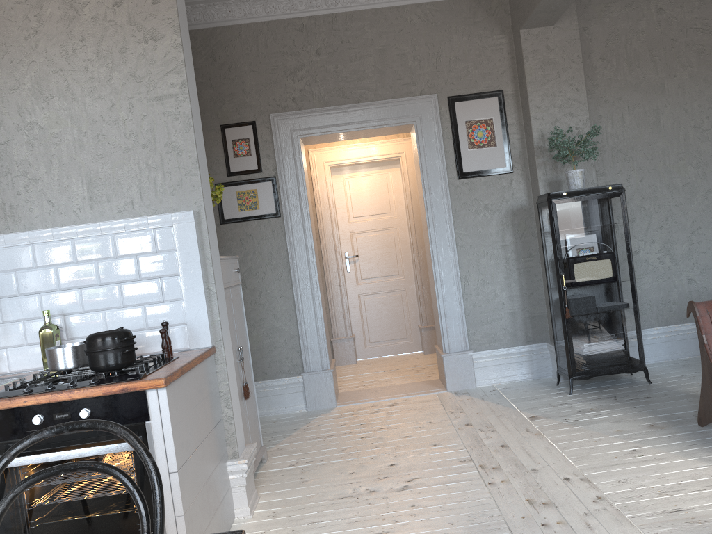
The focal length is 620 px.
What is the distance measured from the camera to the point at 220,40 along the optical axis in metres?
4.91

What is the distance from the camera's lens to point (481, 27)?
4.98m

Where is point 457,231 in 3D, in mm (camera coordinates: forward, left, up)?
(5017, -607, 292)

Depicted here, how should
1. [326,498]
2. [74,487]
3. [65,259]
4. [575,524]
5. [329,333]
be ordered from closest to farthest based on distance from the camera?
[74,487], [575,524], [65,259], [326,498], [329,333]

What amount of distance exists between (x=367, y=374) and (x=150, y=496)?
394 centimetres

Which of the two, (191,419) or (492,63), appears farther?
(492,63)

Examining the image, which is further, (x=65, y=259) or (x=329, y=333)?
(x=329, y=333)

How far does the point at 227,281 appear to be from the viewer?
3.44 meters

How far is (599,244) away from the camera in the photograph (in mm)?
4434

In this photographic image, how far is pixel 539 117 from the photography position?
4.82m

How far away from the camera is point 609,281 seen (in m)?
4.44

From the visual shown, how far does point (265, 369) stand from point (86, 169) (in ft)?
8.05

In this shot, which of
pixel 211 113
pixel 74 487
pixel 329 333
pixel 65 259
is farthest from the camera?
pixel 329 333

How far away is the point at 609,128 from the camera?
5042mm

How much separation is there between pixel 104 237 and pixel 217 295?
23.3 inches

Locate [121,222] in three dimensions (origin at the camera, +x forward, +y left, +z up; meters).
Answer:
(2.93, 1.24, 0.21)

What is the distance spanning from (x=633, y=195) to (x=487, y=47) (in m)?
1.70

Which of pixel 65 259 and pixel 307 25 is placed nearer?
pixel 65 259

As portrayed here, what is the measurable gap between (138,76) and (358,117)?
7.33 feet

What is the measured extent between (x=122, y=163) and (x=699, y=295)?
4.49 m

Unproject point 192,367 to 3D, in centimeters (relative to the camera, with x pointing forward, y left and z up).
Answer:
(259, 80, -42)

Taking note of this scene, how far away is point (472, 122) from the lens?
197 inches

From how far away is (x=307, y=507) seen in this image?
304 cm
